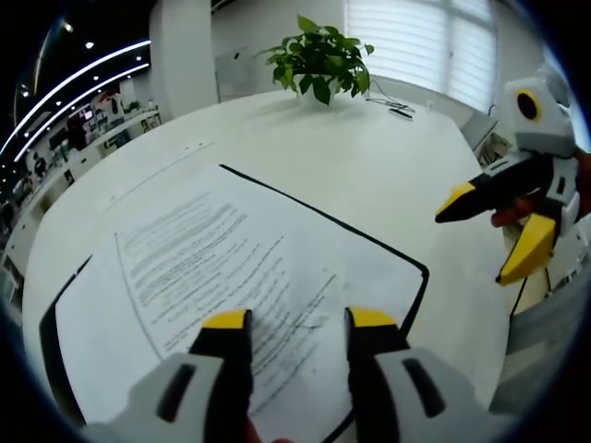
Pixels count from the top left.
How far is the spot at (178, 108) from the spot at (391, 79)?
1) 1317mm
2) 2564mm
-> 2)
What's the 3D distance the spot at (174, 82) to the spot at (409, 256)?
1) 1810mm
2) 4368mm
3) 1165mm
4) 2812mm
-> 4)
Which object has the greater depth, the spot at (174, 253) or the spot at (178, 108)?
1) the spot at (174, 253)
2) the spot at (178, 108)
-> 2)
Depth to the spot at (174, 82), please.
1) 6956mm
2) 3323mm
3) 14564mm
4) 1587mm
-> 4)
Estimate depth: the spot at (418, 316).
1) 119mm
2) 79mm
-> 1)
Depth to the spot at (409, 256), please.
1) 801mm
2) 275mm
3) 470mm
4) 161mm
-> 4)
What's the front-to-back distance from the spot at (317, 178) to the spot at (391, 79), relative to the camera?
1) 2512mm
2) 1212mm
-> 2)
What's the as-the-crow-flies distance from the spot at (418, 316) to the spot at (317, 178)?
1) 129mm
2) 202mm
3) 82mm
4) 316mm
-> 2)
